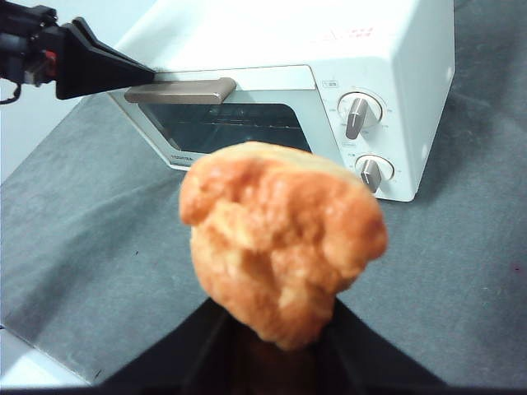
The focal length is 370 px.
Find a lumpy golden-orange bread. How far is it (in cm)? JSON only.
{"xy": [284, 247], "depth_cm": 8.1}
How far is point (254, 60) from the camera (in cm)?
32.1
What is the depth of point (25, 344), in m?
0.51
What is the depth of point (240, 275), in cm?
7.8
